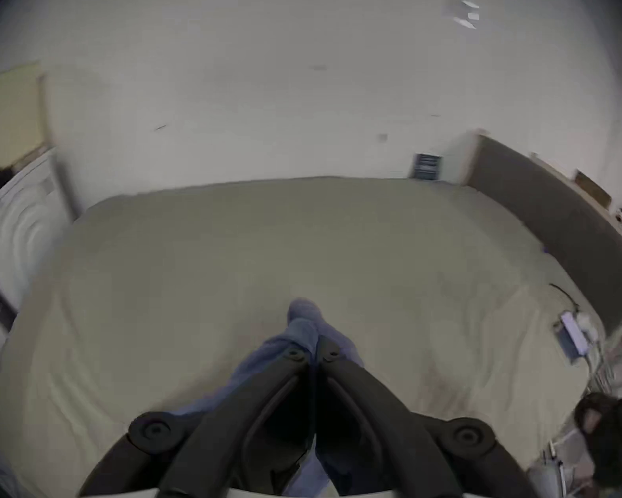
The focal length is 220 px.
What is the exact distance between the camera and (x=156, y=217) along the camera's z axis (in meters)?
0.67

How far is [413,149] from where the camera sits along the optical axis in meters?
1.00

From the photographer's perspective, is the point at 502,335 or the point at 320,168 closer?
the point at 502,335

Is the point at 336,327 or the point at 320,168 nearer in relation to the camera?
the point at 336,327

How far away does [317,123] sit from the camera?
2.807 ft

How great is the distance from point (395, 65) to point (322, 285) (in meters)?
0.96

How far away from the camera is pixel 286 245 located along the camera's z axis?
1.917 feet

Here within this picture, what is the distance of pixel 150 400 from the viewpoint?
0.843 feet

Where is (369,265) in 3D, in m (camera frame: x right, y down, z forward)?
(0.144, 0.041, 0.539)

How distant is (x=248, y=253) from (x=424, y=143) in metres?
1.02

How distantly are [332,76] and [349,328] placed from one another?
2.982ft

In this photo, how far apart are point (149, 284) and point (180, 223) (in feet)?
0.86

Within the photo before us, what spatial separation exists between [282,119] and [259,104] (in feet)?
0.38

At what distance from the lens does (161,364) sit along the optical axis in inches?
12.26

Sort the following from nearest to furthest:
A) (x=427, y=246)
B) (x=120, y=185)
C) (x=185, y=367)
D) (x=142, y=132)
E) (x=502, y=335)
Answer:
1. (x=185, y=367)
2. (x=502, y=335)
3. (x=427, y=246)
4. (x=142, y=132)
5. (x=120, y=185)

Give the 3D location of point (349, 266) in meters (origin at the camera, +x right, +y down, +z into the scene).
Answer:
(0.094, 0.042, 0.536)

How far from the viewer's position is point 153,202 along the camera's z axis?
29.90 inches

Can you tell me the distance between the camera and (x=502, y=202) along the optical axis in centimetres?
81.3

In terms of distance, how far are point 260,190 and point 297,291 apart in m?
0.53

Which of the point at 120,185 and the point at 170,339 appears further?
the point at 120,185

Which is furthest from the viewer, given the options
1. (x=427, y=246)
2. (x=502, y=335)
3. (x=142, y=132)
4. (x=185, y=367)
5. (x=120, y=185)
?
(x=120, y=185)

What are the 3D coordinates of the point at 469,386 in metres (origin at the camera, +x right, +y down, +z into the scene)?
(0.302, 0.264, 0.304)

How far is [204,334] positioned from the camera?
0.37 metres
